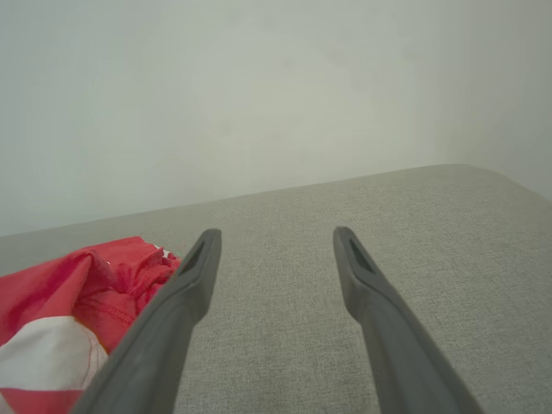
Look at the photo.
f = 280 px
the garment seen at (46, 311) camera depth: 16.8 cm
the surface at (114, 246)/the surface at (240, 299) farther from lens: the surface at (114, 246)
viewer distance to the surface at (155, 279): 24.5 cm
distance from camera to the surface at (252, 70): 55.3 cm
